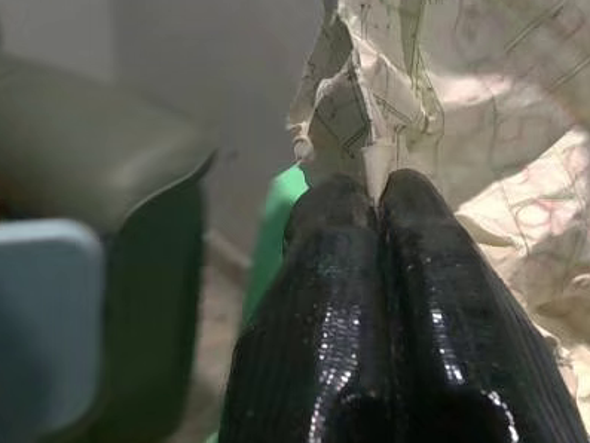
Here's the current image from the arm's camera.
How far apart are point x=442, y=179 and point x=400, y=170 in real space, point to point? No need to be exact.
About 4 cm
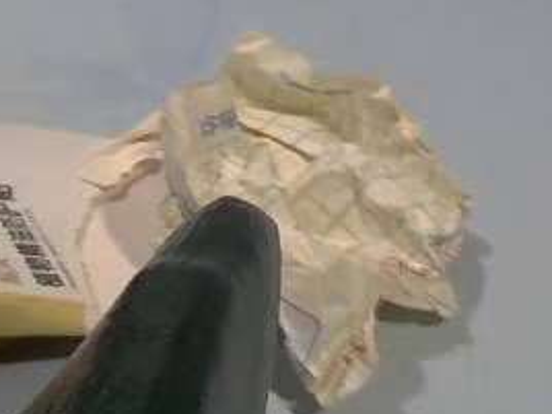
How far apart are point x=42, y=209 and point x=287, y=190 in real space, point to point? No need to be exact.
About 8 cm
